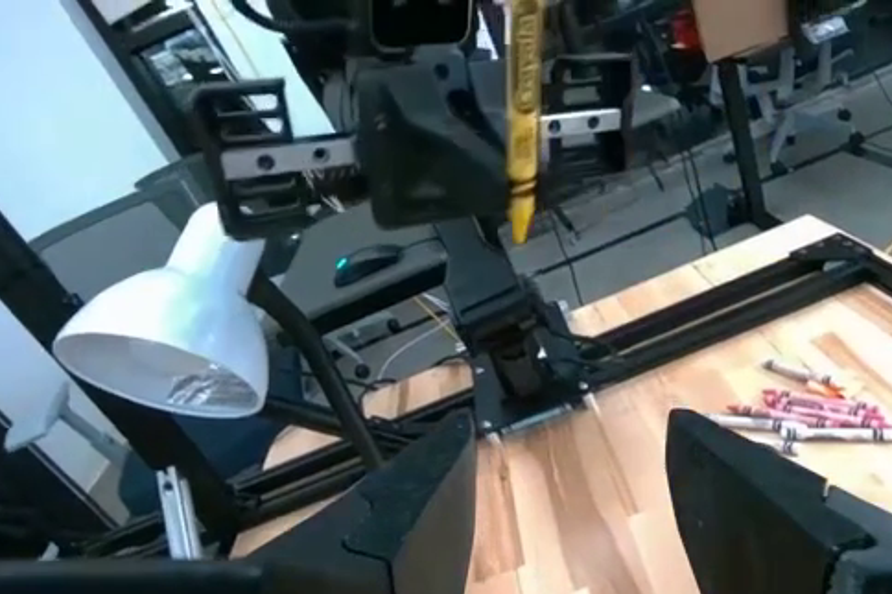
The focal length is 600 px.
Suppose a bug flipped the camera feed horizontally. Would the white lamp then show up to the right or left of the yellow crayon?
right

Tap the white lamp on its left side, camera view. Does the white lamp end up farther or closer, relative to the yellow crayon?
closer

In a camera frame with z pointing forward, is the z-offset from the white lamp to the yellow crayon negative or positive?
negative

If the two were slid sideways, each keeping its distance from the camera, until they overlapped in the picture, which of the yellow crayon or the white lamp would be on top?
the yellow crayon

